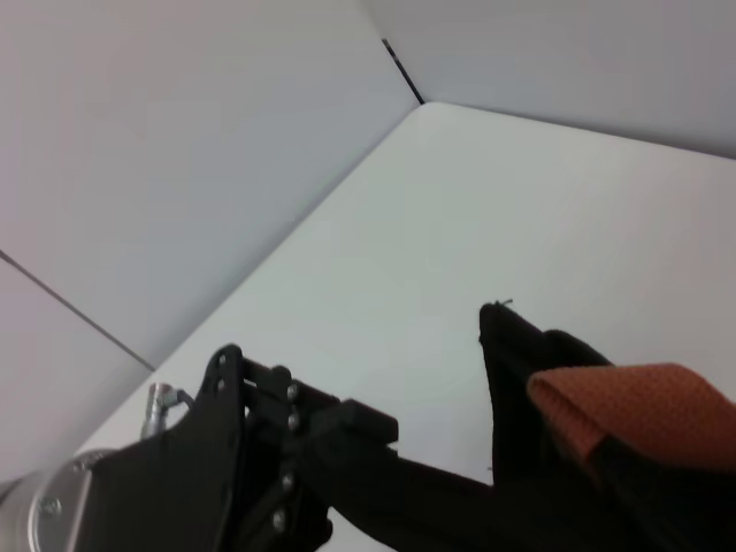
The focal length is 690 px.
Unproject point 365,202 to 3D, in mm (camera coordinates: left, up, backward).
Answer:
(11, 75, -695)

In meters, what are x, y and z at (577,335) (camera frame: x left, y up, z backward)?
(-0.130, -0.037, -0.450)

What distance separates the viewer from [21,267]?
61.9cm

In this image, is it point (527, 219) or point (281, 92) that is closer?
point (527, 219)

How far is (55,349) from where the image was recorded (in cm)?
65.7

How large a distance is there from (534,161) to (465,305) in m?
0.155

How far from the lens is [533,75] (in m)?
0.596

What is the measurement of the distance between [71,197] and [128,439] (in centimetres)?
22.5

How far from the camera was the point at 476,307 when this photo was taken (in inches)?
20.22

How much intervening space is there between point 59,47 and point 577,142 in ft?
1.427

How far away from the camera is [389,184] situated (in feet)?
2.273

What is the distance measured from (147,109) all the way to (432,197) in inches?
10.62

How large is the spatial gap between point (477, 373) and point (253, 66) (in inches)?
15.10

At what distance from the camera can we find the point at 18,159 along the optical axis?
1.937 ft

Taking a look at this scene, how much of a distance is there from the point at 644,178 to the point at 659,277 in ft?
0.324

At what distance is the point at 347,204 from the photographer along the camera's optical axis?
0.711 metres

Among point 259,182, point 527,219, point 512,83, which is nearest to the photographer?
point 527,219

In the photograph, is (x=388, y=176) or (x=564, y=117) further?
(x=388, y=176)

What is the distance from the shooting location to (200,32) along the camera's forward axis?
0.636 m

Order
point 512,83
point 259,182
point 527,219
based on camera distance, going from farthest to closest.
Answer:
point 259,182 → point 512,83 → point 527,219

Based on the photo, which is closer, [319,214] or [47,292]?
[47,292]

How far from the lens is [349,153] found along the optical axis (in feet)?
2.494

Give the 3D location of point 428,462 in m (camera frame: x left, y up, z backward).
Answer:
(-0.033, -0.118, -0.445)
